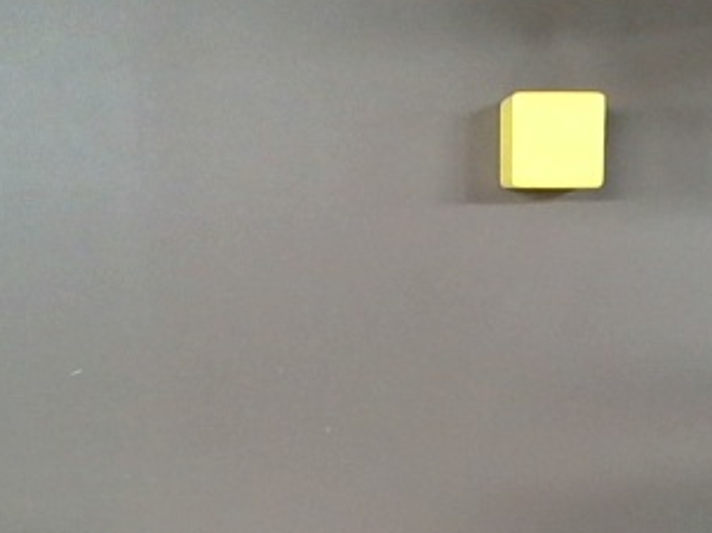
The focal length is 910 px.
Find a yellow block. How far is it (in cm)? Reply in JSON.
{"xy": [551, 127], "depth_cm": 47.5}
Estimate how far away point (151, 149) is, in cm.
52.1
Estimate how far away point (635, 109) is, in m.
0.528
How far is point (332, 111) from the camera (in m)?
0.521
